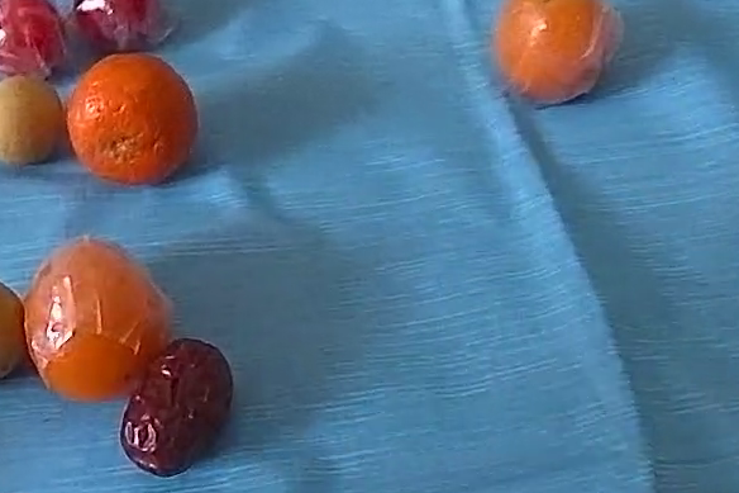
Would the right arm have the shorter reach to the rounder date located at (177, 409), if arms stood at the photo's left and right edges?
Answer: no
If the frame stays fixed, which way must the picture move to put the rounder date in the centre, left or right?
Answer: right
